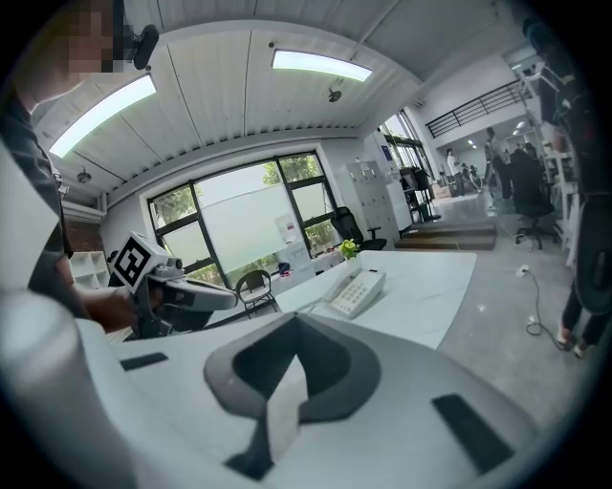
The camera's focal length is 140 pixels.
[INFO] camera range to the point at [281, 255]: 280 cm.
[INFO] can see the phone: Yes.
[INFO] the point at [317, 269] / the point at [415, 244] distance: 187 cm.
